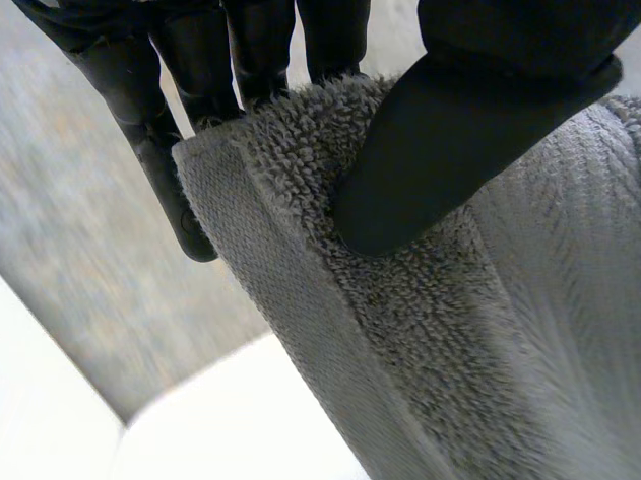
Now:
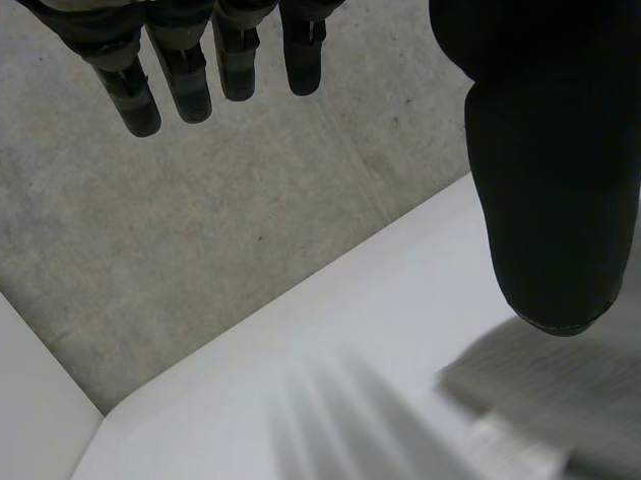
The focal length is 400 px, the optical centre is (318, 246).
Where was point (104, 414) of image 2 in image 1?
[123, 420]
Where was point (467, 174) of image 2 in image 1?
hidden
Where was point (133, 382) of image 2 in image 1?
[154, 389]
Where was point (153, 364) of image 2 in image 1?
[175, 373]
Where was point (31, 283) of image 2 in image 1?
[52, 290]
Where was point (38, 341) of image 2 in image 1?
[59, 350]
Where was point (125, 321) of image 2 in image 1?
[148, 330]
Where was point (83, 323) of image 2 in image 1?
[105, 331]
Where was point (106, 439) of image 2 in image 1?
[132, 457]
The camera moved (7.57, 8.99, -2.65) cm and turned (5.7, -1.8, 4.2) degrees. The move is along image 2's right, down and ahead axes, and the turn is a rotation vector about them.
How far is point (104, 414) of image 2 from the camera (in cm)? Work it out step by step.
Same point in image 1: (123, 420)
Lens distortion: small
Corrected for the turn = (123, 420) rotated by (-5.7, 1.8, -4.2) degrees = (144, 481)
Shift in y = 481 - 414 = 67 px
Pixels from centre = 481 - 246 = 235 px
Depth = (focal length * move down - pixels from centre * move ahead) / shift = (400 * 8.99 - 235 * (-2.65)) / 67 = (3596 - (-622.75)) / 67 = 4218.75 / 67 = 63.0 cm
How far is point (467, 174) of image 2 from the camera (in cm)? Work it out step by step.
Same point in image 1: hidden, so can't triangulate
Depth by eye ≈ 72.6 cm
